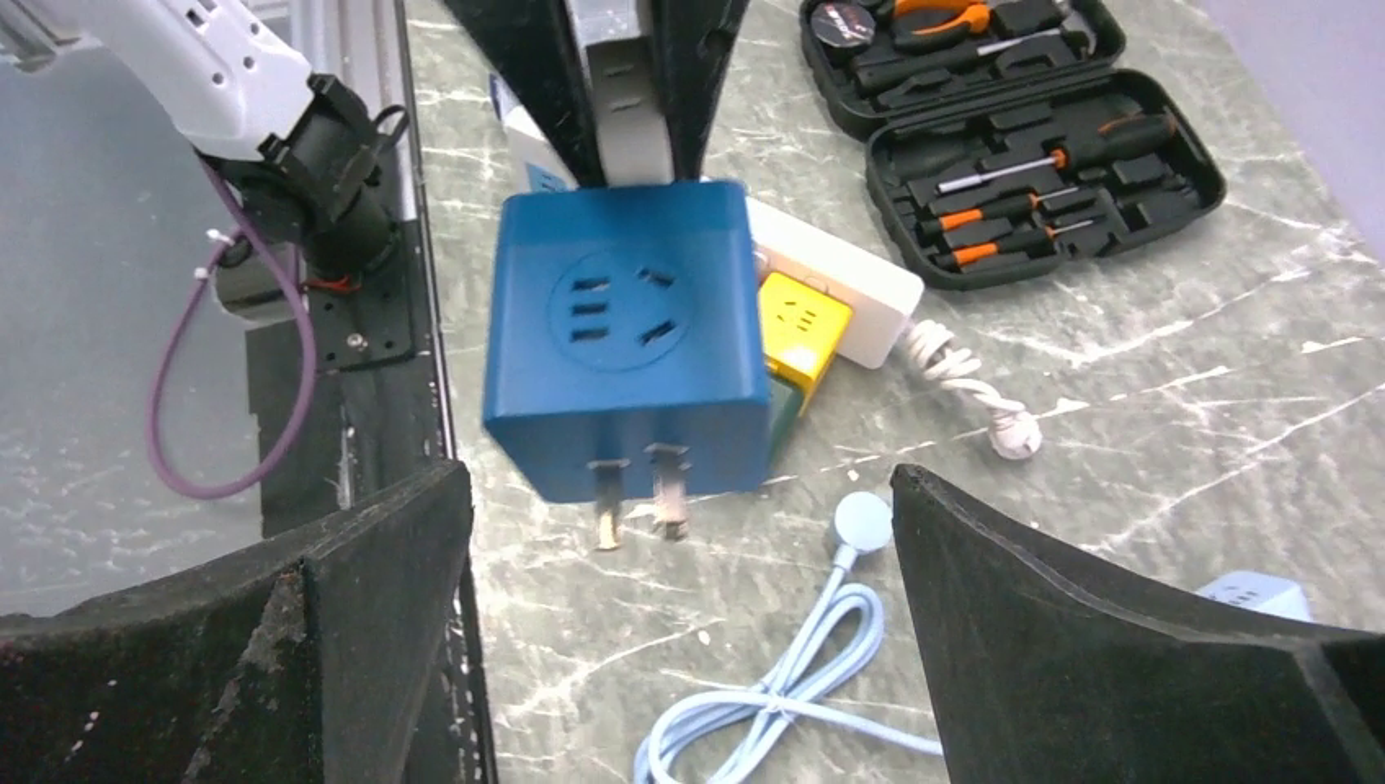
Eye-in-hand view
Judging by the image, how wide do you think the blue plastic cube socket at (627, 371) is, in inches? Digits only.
2.2

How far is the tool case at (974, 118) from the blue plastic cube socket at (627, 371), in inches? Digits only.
20.2

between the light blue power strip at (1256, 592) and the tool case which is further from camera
tool case

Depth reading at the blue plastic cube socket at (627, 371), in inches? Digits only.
5.7

